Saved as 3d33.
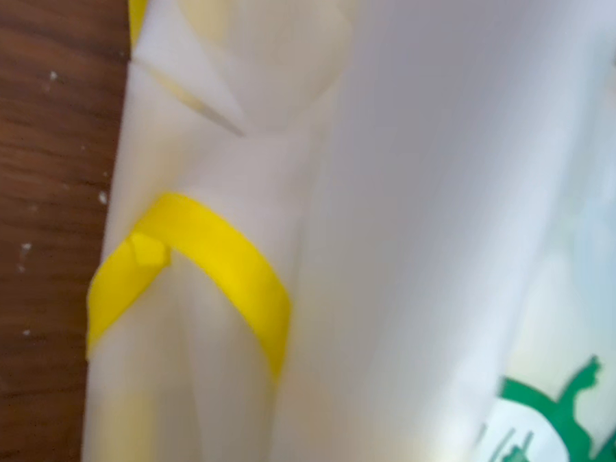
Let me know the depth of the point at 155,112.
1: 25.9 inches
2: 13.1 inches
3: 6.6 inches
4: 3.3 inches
4
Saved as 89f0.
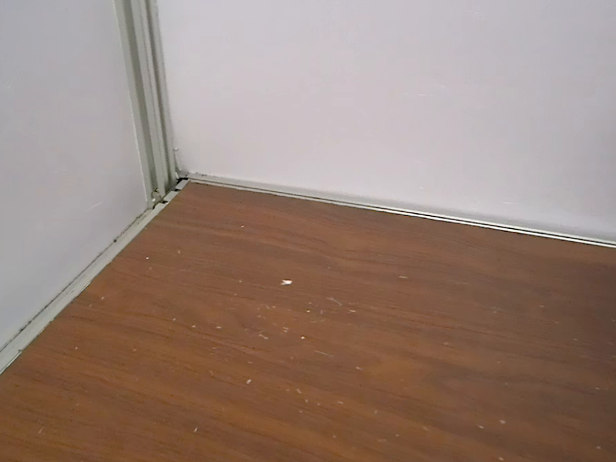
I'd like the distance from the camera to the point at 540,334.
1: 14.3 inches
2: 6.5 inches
1
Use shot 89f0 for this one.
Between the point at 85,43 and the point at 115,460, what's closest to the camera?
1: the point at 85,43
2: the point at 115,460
2
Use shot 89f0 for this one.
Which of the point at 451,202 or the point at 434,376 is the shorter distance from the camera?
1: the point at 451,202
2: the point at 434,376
2
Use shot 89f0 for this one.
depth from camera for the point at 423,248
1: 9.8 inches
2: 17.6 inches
2
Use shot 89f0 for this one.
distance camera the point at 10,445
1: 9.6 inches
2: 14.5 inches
1
